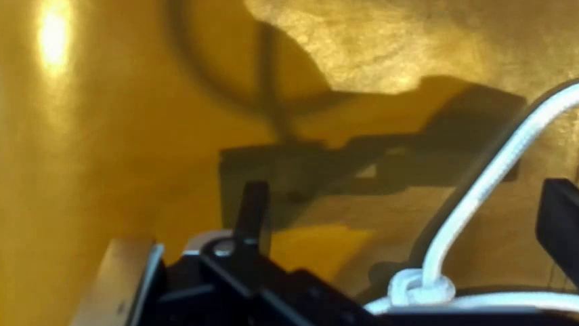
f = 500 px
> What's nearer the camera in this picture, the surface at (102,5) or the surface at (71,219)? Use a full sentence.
Depth-wise, of the surface at (102,5) and the surface at (71,219), the nearer is the surface at (102,5).
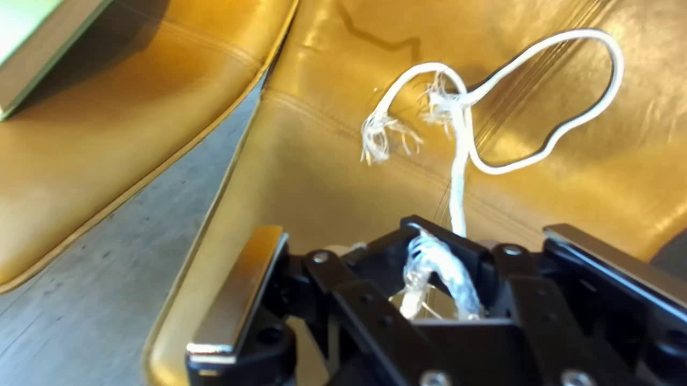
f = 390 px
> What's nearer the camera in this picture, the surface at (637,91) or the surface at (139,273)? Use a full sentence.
Depth-wise, of the surface at (637,91) and the surface at (139,273), the nearer is the surface at (637,91).
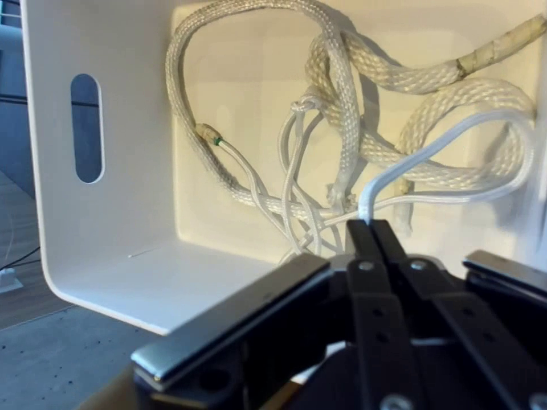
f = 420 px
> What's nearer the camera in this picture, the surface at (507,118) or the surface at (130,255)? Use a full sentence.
Depth-wise, of the surface at (507,118) and the surface at (130,255), the nearer is the surface at (507,118).
